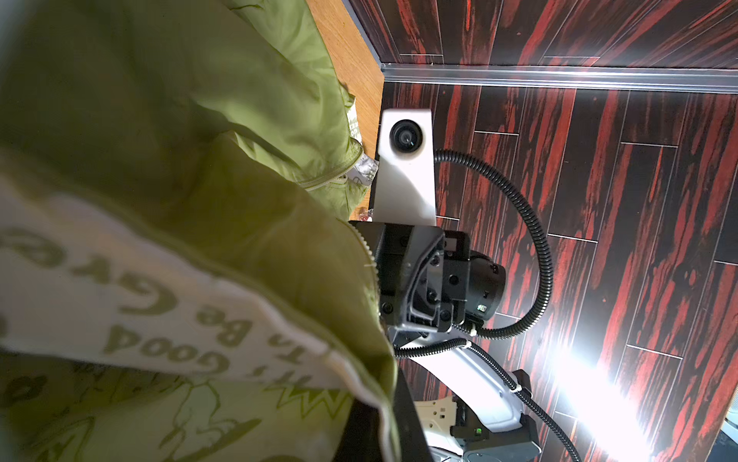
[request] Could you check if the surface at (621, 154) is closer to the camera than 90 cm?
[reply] Yes
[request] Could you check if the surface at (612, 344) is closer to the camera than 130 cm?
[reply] Yes
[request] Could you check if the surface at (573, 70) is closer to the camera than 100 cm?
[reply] Yes
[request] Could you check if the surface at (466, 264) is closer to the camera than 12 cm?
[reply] No
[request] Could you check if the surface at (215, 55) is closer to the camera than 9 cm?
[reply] No
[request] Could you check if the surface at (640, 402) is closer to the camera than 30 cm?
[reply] No
